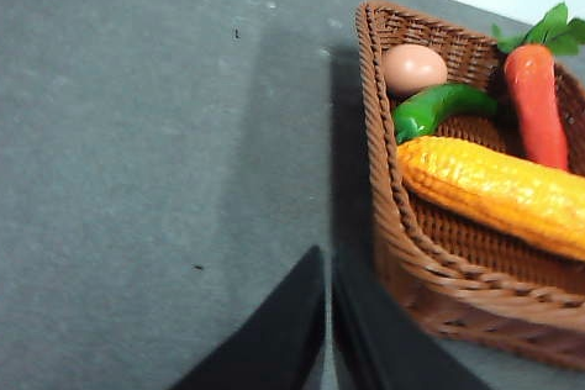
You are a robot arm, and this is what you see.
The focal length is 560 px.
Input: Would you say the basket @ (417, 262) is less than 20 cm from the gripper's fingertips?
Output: yes
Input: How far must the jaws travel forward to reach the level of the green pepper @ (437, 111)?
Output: 10 in
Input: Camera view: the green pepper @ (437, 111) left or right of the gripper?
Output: right
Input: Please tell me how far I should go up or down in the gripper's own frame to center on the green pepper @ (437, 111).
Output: 2 in down
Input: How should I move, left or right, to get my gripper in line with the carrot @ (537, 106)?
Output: right
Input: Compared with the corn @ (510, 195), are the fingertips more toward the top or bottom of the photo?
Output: bottom
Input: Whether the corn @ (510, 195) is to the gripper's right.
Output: yes
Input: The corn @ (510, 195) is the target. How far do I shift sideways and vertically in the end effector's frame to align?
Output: 4 in right, 3 in down
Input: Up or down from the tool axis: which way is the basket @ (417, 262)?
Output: down
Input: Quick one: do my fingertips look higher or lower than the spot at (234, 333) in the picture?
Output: higher
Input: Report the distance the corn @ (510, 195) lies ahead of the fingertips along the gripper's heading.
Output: 7 in
